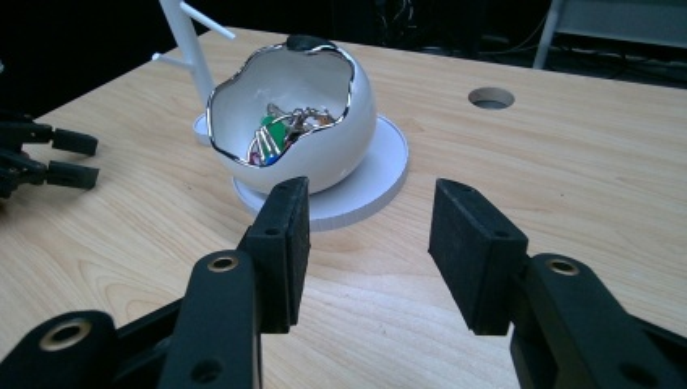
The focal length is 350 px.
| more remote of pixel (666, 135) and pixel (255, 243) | pixel (666, 135) |
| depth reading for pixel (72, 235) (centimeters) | 31.8 |
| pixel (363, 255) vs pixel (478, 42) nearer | pixel (363, 255) |
